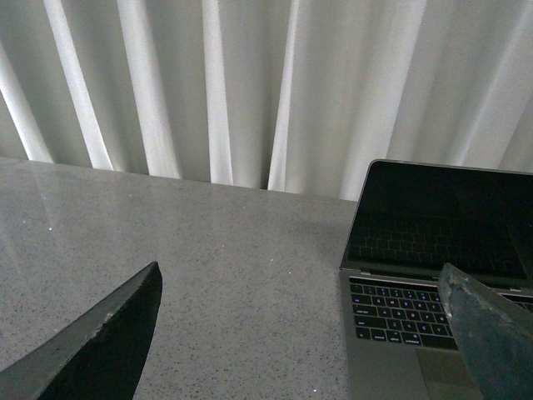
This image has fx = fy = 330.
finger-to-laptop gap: 0.373 m
